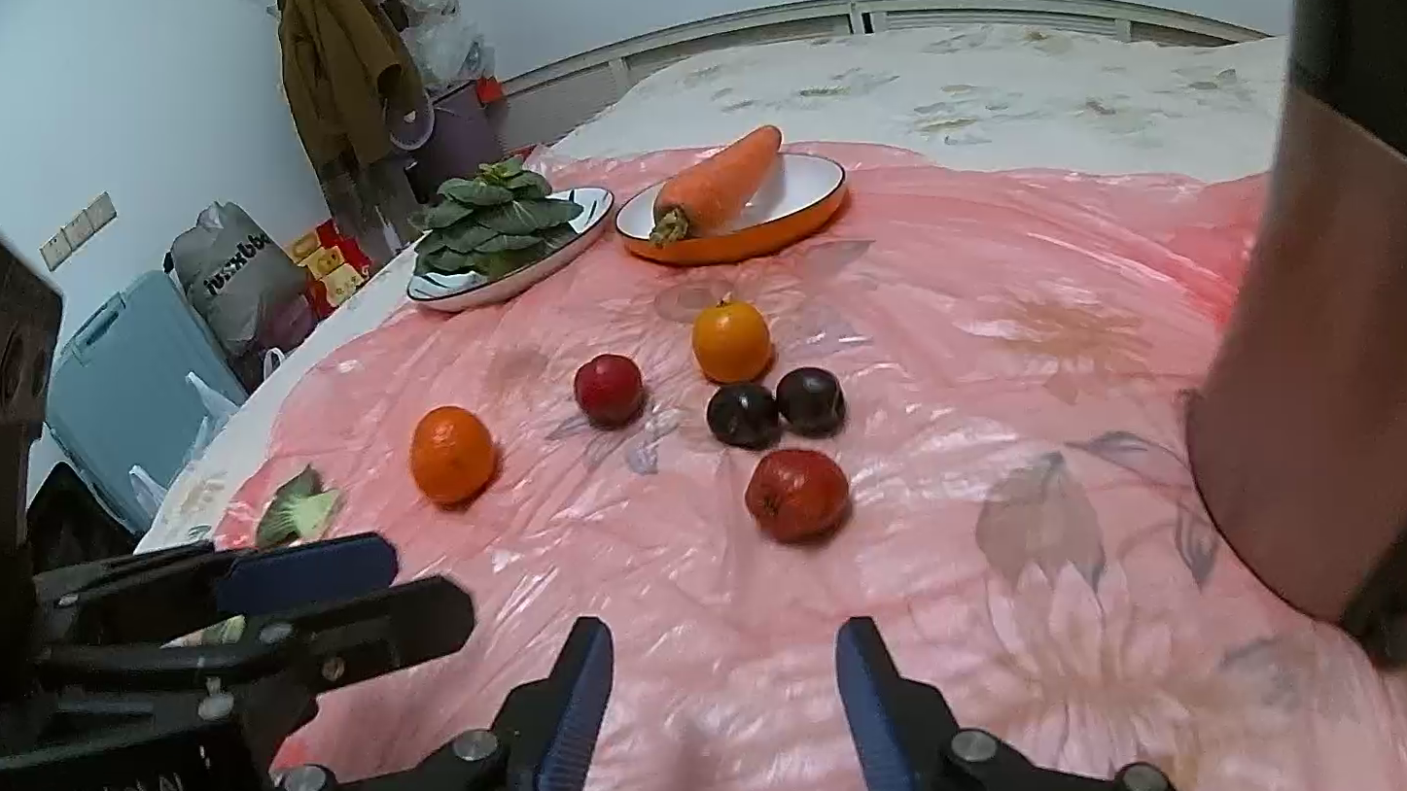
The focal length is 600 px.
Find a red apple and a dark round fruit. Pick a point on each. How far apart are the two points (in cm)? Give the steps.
Red apple: at (608, 387), depth ≈ 26.2 cm
Dark round fruit: at (743, 413), depth ≈ 23.5 cm
Gap in the image plane ≈ 6.1 cm
Depth gap = 26.2 − 23.5 = 2.7 cm
Straight-line distance = √(gap in the image plane² + depth gap²) = √(6.1² + 2.7²) = 6.7 cm
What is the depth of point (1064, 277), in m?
0.264
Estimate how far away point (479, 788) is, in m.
0.068
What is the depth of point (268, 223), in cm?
127.0
